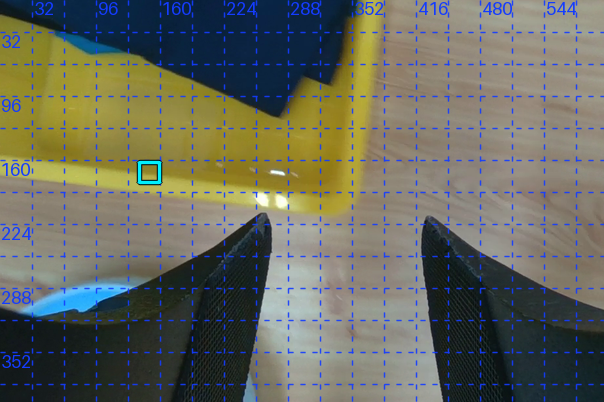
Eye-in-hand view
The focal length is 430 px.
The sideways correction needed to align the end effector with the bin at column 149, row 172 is 12.7 cm to the left.
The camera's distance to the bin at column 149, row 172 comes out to 27.1 cm.
